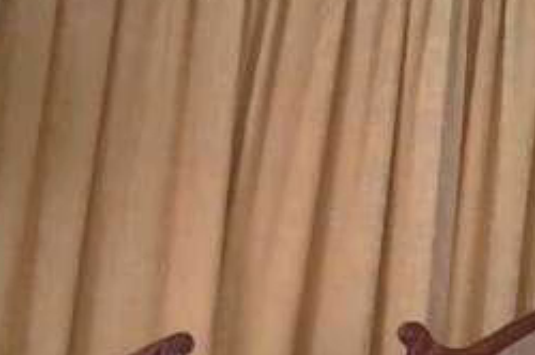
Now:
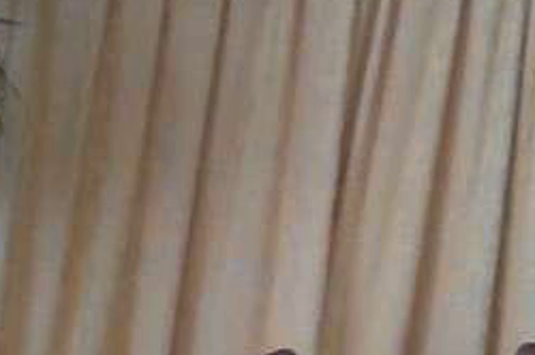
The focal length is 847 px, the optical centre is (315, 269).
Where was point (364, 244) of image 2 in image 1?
[257, 232]
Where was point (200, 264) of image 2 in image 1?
[97, 252]
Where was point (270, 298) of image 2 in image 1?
[167, 284]
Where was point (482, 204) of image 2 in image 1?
[367, 193]
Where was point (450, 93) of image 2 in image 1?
[336, 88]
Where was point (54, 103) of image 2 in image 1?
out of view
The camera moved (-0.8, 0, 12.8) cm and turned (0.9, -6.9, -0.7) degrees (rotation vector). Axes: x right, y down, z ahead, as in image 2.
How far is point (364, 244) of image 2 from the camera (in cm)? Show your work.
Match in image 1: (257, 232)
Lens distortion: small
Corrected for the turn = (257, 232) rotated by (-0.9, 6.9, 0.7) degrees = (360, 245)
Shift in x = 360 − 364 = -4 px, too small to triangulate
Depth ≈ 243.5 cm
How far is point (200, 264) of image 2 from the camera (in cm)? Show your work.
Match in image 1: (97, 252)
Lens distortion: small
Corrected for the turn = (97, 252) rotated by (-0.9, 6.9, 0.7) degrees = (203, 264)
Shift in x = 203 − 200 = 3 px, too small to triangulate
Depth ≈ 241.2 cm
